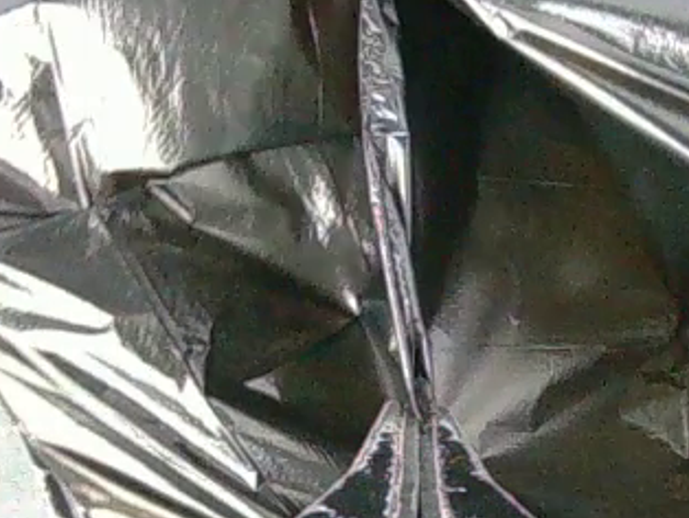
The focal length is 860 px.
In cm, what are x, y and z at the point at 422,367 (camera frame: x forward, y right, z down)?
(13.0, 1.2, 1.7)

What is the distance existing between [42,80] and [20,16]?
0.012m

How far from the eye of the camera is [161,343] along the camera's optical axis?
152mm

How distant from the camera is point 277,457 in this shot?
0.467ft

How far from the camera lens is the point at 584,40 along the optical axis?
0.128 m

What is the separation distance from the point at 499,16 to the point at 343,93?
53 millimetres

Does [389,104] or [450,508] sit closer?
[450,508]

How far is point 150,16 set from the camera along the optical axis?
0.168 meters

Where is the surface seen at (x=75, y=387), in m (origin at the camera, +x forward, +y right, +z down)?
(0.150, -0.045, 0.022)

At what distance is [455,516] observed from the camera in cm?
9.1

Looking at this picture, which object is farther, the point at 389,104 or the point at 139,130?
the point at 139,130

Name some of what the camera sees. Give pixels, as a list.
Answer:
- bag (641,330)

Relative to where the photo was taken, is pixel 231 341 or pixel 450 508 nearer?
pixel 450 508

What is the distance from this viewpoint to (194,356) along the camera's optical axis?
0.151 m

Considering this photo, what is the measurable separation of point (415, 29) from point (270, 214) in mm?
46

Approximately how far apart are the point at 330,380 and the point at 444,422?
3.2 centimetres

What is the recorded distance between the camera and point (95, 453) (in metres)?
0.148

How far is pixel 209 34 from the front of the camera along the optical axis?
0.170m
